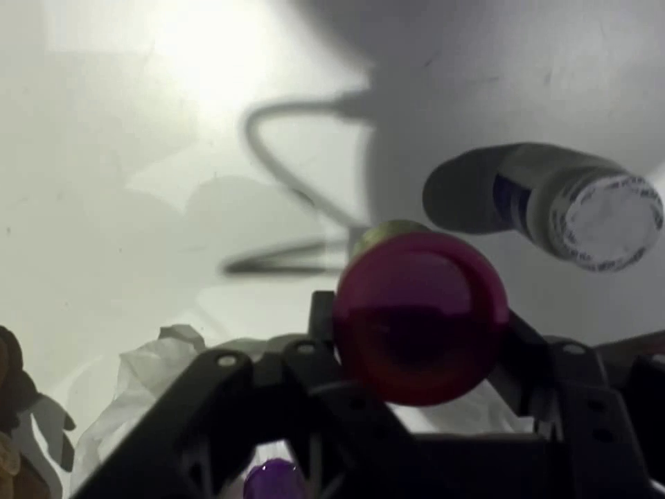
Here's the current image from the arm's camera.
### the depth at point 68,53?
The range from the camera to point 68,53 is 26.0 centimetres.

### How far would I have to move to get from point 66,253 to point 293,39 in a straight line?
In the real scene, point 66,253 and point 293,39 are separated by 17.9 centimetres, point to point.

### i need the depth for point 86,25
From the lens, point 86,25 is about 25.6 centimetres away.

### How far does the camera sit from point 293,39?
The distance from the camera to point 293,39 is 26.0 centimetres.

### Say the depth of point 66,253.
The range from the camera to point 66,253 is 29.5 centimetres.

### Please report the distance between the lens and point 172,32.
The range from the camera to point 172,32 is 25.8 centimetres.

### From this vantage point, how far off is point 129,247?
From where the picture was taken, point 129,247 is about 29.4 centimetres away.

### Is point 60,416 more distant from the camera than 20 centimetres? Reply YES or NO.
YES.

